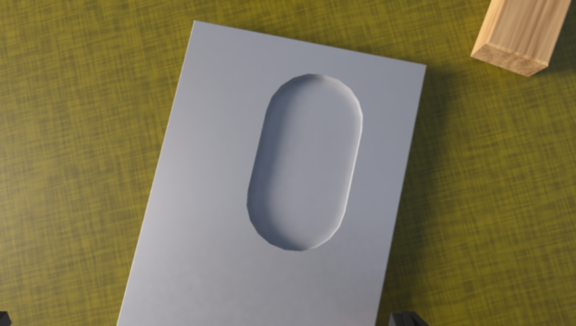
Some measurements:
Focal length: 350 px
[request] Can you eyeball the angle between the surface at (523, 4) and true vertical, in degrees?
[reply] 90 degrees.
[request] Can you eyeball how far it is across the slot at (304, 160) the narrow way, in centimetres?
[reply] 3.7 centimetres.
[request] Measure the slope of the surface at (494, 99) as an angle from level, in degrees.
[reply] 0 degrees.
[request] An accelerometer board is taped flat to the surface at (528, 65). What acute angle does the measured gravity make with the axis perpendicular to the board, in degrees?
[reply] 90 degrees.
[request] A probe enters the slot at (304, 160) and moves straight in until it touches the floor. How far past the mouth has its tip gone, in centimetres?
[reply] 0.5 centimetres.
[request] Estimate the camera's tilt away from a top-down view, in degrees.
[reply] 6 degrees.
